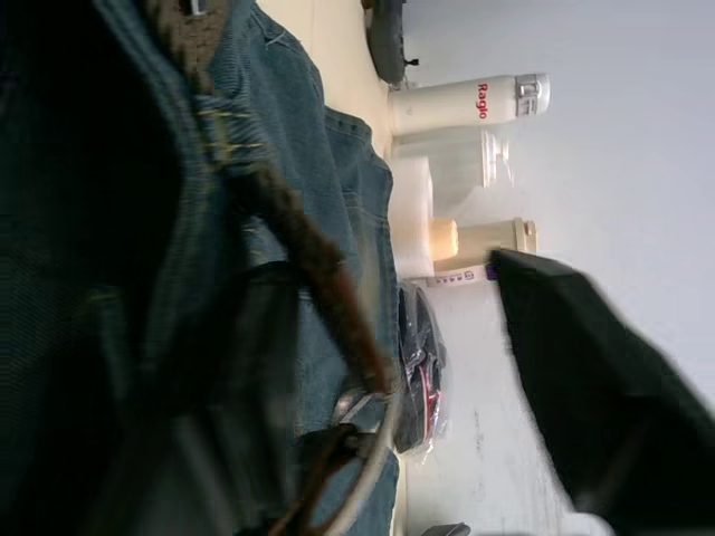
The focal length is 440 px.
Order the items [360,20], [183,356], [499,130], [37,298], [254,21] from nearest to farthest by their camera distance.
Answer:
[183,356]
[37,298]
[254,21]
[360,20]
[499,130]

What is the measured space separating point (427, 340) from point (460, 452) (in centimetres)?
18.1

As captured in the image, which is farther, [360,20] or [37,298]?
[360,20]

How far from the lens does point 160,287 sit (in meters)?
0.07

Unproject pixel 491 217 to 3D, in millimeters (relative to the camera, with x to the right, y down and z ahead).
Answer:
(196, -66, 647)

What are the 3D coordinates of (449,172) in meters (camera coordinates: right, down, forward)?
(0.132, -0.128, 0.630)

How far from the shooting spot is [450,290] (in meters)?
0.64

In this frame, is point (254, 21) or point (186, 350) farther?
point (254, 21)

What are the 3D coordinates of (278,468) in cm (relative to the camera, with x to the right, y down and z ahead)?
(-1.2, 3.2, 6.8)

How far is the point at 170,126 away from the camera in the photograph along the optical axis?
0.08m

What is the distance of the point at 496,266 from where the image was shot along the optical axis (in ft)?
0.31

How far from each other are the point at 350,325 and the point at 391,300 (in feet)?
1.35

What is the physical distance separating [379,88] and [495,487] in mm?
555

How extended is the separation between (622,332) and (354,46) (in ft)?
1.61

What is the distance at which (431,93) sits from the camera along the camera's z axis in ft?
2.04

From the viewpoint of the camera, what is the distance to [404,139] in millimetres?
652

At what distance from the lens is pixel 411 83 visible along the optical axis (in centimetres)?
73.9

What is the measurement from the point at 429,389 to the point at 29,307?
488mm

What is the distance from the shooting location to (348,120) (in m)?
0.38

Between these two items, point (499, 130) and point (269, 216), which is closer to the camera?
point (269, 216)

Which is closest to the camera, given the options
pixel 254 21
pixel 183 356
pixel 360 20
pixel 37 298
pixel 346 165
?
pixel 183 356

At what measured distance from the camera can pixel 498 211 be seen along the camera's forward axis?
0.65 metres

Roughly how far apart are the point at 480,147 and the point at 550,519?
0.50 metres
